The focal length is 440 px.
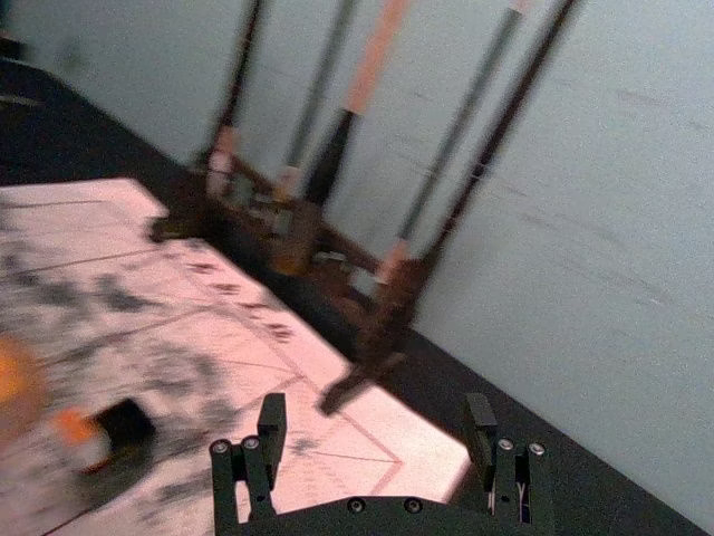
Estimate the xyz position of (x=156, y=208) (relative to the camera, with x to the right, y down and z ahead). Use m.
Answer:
(-0.223, -0.068, 0.494)

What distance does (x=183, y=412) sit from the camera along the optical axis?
0.287 metres

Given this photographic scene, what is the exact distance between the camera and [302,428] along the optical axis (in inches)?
12.35

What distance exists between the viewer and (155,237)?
43.6 centimetres

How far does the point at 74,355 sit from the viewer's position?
29.2 cm

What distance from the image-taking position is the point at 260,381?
1.097ft

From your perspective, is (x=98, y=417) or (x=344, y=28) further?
(x=344, y=28)

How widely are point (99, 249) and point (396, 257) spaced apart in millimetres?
274

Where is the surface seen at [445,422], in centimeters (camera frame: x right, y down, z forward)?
(7.8, 13.1, 37.2)

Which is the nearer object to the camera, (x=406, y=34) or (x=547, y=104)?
(x=547, y=104)

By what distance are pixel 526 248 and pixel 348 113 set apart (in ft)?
0.691

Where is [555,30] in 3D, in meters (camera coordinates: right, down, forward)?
(0.113, -0.134, 0.245)

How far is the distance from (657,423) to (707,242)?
0.162 meters

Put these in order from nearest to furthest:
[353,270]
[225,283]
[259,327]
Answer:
[353,270] → [259,327] → [225,283]

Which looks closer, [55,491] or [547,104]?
[55,491]

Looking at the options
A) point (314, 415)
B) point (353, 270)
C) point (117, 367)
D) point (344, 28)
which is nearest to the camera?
point (117, 367)

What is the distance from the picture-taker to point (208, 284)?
41.2 centimetres

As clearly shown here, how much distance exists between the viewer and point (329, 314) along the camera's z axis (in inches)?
17.42

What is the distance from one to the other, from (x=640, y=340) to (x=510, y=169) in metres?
0.187

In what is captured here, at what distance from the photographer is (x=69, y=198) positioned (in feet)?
1.465

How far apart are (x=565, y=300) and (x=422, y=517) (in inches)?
13.78

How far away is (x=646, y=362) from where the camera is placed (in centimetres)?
37.6

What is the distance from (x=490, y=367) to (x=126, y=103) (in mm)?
636
